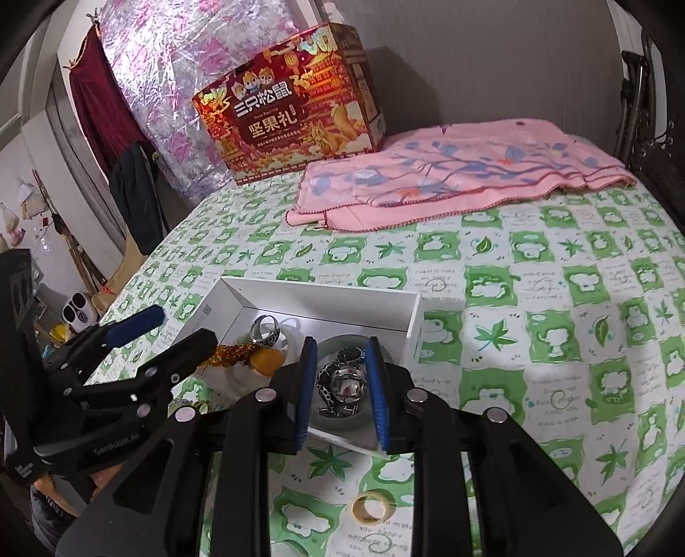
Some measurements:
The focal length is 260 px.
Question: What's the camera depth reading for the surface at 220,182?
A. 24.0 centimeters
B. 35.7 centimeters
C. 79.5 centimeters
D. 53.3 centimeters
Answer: C

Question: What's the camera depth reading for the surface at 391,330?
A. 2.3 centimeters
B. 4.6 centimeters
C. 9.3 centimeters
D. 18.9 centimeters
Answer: D

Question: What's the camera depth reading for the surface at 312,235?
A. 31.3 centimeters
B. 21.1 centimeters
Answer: A

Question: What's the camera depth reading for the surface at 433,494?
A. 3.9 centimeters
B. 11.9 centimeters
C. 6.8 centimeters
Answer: A

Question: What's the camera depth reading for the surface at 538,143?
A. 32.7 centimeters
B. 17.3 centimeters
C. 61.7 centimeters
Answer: A

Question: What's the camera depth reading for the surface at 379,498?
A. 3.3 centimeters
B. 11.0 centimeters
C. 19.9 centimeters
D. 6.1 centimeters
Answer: B

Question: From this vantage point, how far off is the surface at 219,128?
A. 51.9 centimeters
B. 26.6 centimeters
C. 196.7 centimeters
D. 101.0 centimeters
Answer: A

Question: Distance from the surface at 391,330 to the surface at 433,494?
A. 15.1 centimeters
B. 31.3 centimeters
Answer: A

